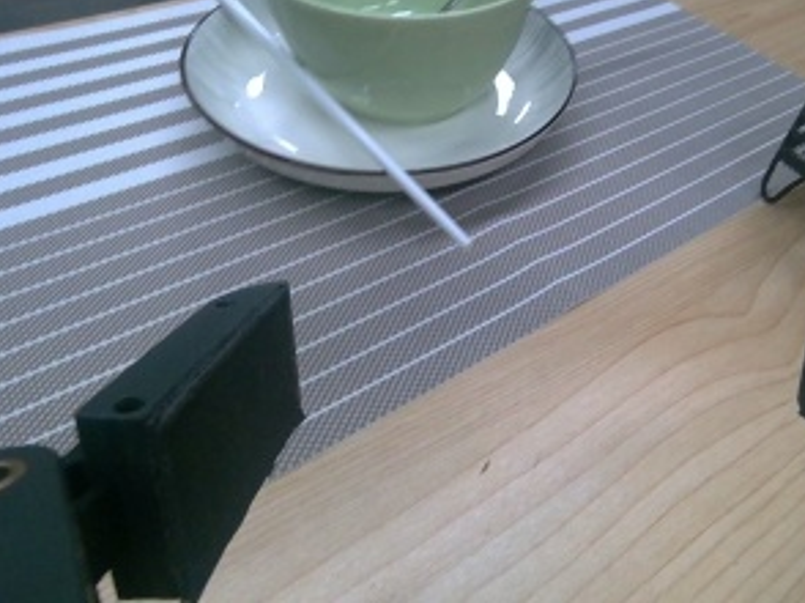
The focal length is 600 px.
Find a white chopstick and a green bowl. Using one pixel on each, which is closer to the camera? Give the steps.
White chopstick: pixel (245, 20), depth ≈ 27.8 cm
Green bowl: pixel (406, 61), depth ≈ 23.3 cm
Compare the depths: 23.3 < 27.8
Answer: green bowl
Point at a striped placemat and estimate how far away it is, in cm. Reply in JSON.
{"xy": [94, 215], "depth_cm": 24.1}
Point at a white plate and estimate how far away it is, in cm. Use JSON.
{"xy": [253, 100], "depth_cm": 28.2}
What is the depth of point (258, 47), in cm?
30.2
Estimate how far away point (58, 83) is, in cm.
29.5
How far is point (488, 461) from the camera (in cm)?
18.8
